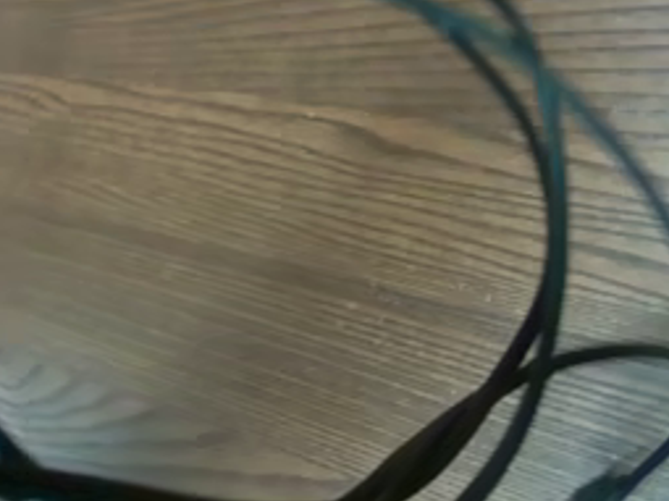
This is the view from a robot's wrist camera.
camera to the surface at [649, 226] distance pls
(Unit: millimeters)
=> 313 millimeters.
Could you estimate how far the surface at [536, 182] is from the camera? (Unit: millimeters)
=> 336 millimeters.
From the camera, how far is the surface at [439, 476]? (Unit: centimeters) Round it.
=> 36 centimeters.
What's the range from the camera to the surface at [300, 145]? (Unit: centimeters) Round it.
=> 39 centimeters.
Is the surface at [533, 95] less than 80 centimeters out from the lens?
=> Yes.
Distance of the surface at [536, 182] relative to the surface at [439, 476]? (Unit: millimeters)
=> 132 millimeters.
